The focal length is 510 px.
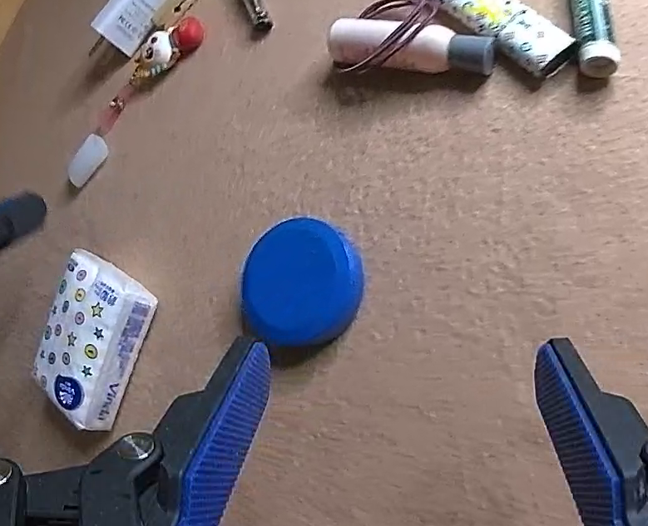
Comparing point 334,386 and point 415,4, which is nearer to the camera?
point 334,386

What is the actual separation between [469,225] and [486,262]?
15 millimetres

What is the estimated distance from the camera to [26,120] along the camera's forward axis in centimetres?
37.4

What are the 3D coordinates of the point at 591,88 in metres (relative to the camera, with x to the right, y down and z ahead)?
(0.103, -0.067, 0.171)

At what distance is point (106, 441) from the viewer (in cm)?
24.2

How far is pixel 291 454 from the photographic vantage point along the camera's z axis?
7.63 inches

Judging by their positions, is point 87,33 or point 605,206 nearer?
point 605,206

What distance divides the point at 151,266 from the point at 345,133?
119 millimetres

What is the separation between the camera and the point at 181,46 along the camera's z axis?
27.8 cm

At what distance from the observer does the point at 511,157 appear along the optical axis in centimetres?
18.1

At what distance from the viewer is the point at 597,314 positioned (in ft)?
0.505

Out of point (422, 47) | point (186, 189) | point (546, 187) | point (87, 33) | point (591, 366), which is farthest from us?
point (87, 33)

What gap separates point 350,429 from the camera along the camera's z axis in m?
0.185

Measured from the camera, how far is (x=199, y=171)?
0.253 meters

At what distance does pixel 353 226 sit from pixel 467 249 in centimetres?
4.8

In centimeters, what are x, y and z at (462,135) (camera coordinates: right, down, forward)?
(5.4, -5.0, 19.2)

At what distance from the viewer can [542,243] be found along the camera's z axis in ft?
0.552

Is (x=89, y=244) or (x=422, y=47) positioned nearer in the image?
(x=422, y=47)

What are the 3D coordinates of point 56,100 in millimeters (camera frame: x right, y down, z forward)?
(-217, -121, 354)

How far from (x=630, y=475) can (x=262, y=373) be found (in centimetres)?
7.9

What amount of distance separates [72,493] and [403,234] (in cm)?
15.0

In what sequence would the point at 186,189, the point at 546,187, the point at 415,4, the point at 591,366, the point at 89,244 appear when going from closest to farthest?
the point at 591,366
the point at 546,187
the point at 415,4
the point at 186,189
the point at 89,244

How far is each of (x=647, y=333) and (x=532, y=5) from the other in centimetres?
14.7
